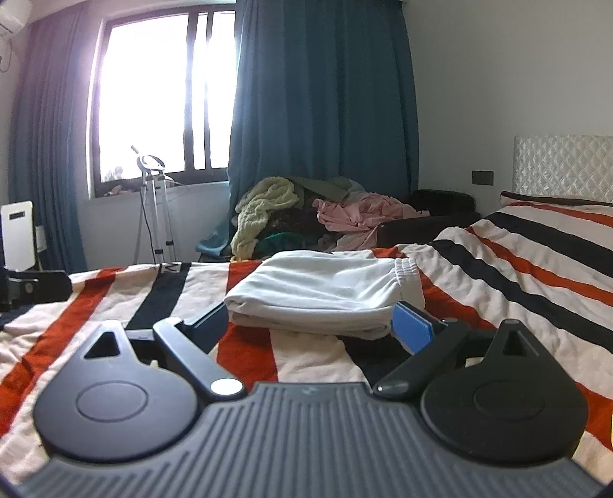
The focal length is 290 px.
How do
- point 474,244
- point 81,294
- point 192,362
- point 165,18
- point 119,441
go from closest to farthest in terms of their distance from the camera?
point 119,441 → point 192,362 → point 81,294 → point 474,244 → point 165,18

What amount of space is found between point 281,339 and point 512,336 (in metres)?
0.414

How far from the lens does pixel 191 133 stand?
179.4 centimetres

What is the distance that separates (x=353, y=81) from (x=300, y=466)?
7.048ft

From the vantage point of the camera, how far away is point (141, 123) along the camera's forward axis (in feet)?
5.520

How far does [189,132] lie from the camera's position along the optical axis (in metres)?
1.785

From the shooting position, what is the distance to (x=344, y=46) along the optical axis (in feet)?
5.724

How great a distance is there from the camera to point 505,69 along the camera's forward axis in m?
1.136

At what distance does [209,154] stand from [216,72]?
2.071ft

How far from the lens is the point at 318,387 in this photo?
0.191 feet

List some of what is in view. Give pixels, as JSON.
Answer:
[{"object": "headboard", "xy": [563, 168]}]

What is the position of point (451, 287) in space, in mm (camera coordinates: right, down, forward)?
(322, 113, 612)

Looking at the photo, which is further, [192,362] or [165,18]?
[165,18]

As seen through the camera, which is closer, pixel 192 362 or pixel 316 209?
pixel 192 362

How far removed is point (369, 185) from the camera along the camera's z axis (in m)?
2.007

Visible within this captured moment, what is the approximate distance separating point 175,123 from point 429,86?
187.2 centimetres

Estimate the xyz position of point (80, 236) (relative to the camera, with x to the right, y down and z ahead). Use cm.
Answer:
(-168.3, -2.2, 155.7)

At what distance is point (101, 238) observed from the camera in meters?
1.606
